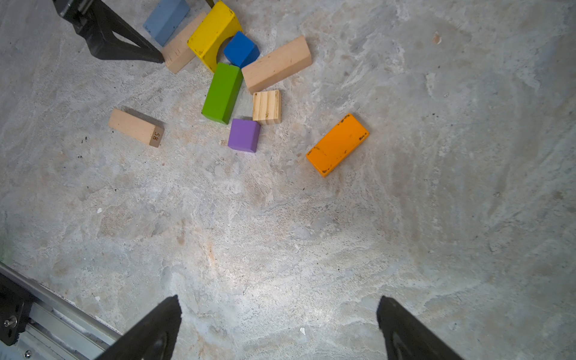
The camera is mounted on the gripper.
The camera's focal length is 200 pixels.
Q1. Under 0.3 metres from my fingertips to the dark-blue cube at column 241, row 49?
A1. yes

